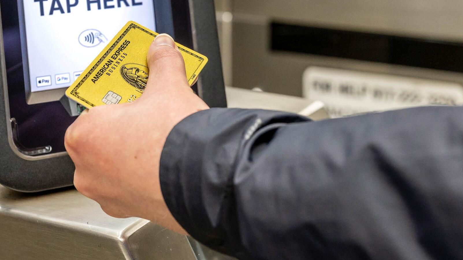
Query: From the camera's point of view, is point (168, 154) more than 12 inches away? Return a boolean.
Result: true
Query: Is the gold american express card @ (125, 69) less than 70 inches from the camera? Return a boolean.
Result: true
Query: What's the distance to point (151, 62) from the camera position in inches?
Result: 30.6
Query: From the camera, how far is point (29, 11) in inches?
Result: 32.0
Query: So how far away from us is point (111, 84) in this picture in inches?
Result: 30.8
Query: Based on this photo, what's the distance between the gold american express card @ (125, 69) and point (111, 84) in inches?
Result: 0.5
